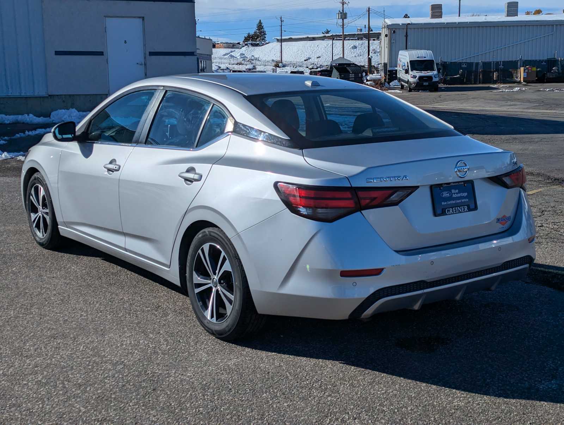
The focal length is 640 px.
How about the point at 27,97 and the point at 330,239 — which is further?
the point at 27,97

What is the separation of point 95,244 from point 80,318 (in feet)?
3.05

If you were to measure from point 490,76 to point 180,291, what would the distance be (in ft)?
179

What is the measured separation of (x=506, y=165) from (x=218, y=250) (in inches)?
70.2

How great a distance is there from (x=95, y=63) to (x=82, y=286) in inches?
653

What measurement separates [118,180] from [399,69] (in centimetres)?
4830

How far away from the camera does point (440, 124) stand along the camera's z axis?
4.29 metres

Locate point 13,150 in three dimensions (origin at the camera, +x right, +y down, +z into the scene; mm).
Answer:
(-5751, -1337, 13711)

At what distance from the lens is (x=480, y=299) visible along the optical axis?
4.63 metres

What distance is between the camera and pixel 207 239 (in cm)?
386

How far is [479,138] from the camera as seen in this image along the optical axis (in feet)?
49.6

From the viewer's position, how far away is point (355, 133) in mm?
3965

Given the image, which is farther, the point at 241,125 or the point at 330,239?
the point at 241,125

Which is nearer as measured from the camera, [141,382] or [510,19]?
[141,382]

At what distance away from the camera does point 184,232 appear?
4.06 m

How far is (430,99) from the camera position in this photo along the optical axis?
3553 centimetres

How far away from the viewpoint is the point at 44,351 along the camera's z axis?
3.79m

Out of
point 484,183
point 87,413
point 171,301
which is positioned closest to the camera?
point 87,413

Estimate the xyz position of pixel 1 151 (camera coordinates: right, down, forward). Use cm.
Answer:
(-577, -125, 1318)

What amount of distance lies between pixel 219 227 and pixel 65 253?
8.95ft

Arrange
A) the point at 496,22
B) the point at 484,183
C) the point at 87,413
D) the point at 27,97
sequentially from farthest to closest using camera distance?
the point at 496,22
the point at 27,97
the point at 484,183
the point at 87,413

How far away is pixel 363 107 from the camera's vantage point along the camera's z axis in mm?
4391

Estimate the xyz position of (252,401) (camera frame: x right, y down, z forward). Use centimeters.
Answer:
(-15, 94, 318)
